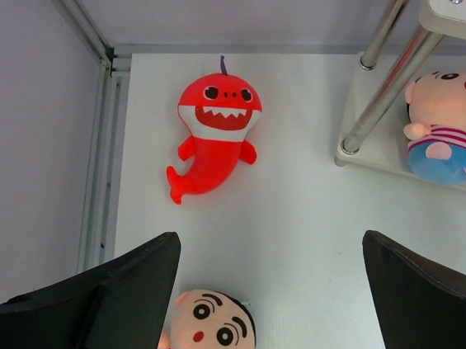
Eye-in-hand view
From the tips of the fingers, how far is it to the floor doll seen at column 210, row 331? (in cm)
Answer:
31.2 cm
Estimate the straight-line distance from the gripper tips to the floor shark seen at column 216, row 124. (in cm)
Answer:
37.9 cm
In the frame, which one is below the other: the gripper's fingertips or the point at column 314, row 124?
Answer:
the gripper's fingertips
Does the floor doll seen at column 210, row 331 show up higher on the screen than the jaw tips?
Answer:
no
